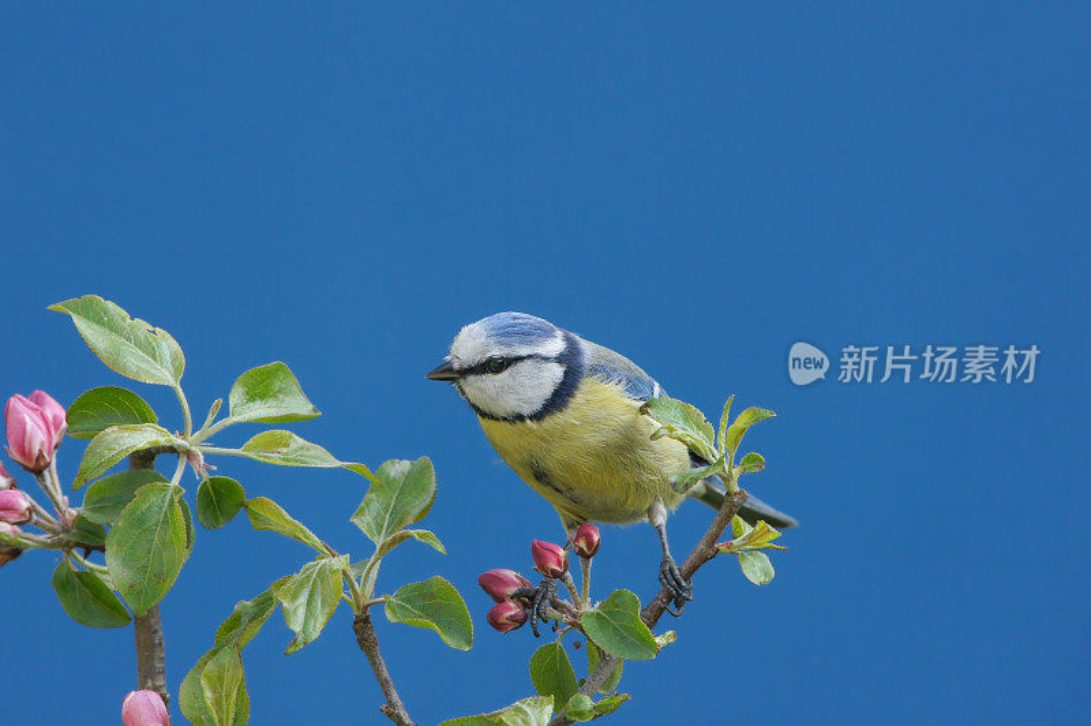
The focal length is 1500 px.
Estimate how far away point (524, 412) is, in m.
0.312
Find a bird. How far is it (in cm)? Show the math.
Pixel: (580, 433)
Edges: (465, 326), (692, 586)
Apparent span = sqrt((692 - 465)^2 + (586 - 326)^2) = 345 px
Real span: about 7.2 cm
Distance from the camera = focal length * real span / apparent span = 1500 * 7.2 / 345 = 31.3 cm
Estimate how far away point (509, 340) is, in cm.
30.4
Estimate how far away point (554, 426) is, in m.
0.312
